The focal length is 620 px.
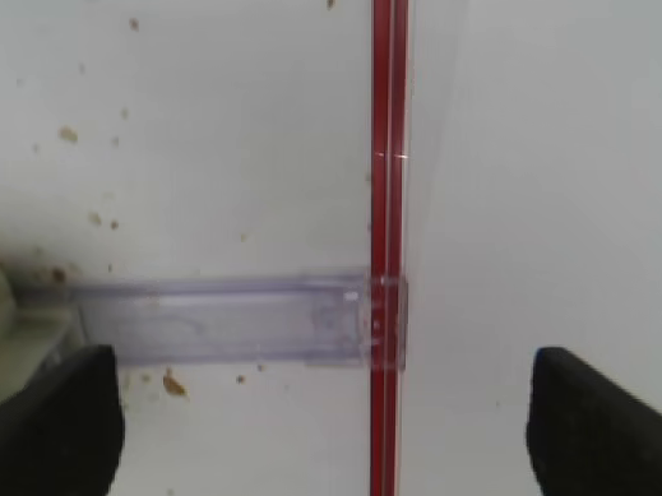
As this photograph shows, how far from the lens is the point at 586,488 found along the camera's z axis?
0.10m

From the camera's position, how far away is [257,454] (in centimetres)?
25.7

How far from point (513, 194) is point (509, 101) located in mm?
32

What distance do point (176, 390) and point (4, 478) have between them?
0.16m

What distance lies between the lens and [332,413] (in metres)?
0.25

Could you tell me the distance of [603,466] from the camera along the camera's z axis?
93mm

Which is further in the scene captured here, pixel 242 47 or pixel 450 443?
pixel 450 443

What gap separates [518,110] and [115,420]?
146 mm

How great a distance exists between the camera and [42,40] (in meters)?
0.18

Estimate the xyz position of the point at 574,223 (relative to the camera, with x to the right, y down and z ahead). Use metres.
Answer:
(0.083, -0.008, 0.212)

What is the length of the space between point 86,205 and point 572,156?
0.16 metres

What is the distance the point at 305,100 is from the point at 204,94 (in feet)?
0.10

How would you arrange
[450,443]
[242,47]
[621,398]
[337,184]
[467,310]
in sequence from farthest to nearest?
[450,443] → [467,310] → [337,184] → [242,47] → [621,398]

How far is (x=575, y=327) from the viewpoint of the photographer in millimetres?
232

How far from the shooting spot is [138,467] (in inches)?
10.17

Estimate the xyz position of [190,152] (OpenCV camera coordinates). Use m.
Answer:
(-0.045, -0.031, 0.198)

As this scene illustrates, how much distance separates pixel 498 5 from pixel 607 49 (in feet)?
0.12

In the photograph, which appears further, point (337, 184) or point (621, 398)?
point (337, 184)

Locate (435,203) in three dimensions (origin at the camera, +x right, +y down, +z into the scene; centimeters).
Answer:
(3.5, -1.5, 20.8)

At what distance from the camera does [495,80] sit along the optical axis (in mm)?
190

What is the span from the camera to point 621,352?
0.24 meters

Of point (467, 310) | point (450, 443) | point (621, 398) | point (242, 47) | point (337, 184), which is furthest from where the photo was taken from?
point (450, 443)

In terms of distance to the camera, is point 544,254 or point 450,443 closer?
point 544,254
